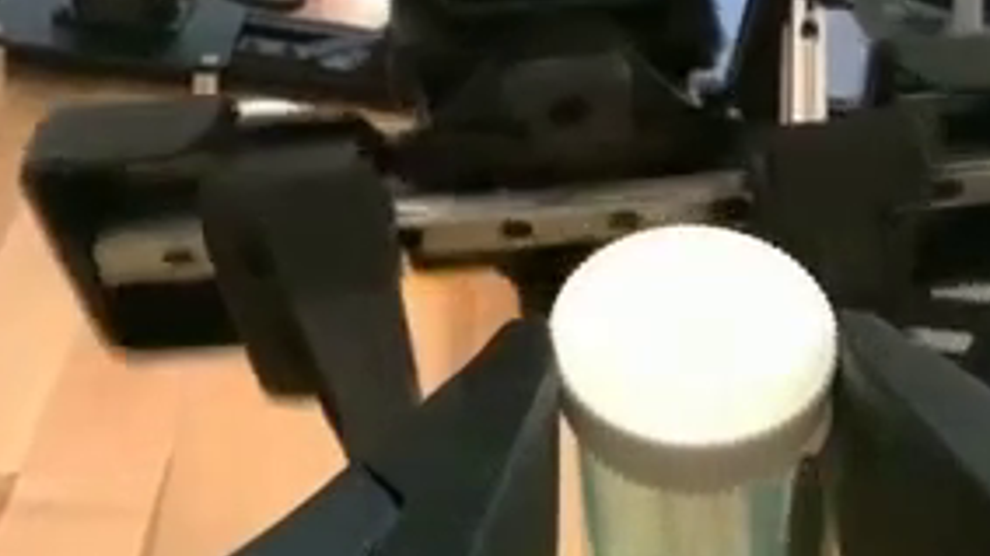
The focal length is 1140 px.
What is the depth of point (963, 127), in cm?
19.4
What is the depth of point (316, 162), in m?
0.176
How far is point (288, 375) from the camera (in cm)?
18.0
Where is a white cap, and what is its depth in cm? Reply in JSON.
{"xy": [694, 323], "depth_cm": 10.0}
